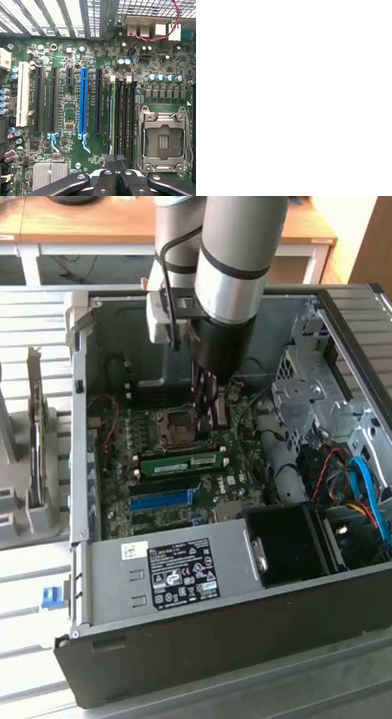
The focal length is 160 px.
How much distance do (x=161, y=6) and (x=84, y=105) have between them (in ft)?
0.49

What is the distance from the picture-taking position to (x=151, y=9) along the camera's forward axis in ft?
0.61

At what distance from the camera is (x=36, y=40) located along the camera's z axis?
0.23m

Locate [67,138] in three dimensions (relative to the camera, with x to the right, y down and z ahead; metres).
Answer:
(-0.043, 0.057, 0.227)

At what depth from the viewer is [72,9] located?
0.16m

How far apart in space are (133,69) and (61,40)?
11.1cm

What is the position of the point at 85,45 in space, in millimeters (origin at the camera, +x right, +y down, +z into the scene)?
(-18, -75, 234)

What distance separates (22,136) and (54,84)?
85mm

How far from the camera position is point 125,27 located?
225 millimetres

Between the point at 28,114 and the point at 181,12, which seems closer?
the point at 181,12

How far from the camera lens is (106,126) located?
0.748ft

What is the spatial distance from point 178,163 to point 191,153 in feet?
0.08

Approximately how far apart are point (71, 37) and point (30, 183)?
211mm

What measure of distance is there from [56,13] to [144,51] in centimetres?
12.7

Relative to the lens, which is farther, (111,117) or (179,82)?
(179,82)

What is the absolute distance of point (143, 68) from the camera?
0.23 metres

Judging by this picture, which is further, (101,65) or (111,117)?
(101,65)

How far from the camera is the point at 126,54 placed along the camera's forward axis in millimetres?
233

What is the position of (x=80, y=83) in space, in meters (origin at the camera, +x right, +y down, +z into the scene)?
(-0.025, -0.021, 0.231)

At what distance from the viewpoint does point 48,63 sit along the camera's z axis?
0.763ft

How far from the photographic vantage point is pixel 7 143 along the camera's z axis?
22.6 centimetres
